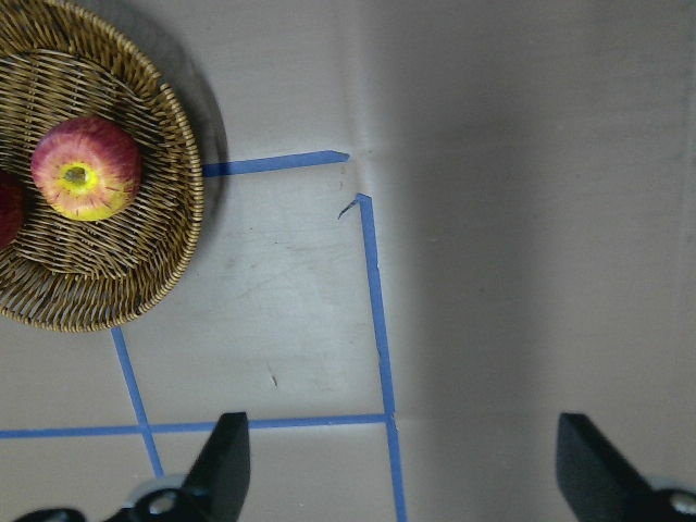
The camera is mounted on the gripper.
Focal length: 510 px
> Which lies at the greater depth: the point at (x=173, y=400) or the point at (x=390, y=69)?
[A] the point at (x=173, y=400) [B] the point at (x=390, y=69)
A
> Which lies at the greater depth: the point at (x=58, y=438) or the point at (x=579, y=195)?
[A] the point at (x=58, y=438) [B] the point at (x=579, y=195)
A
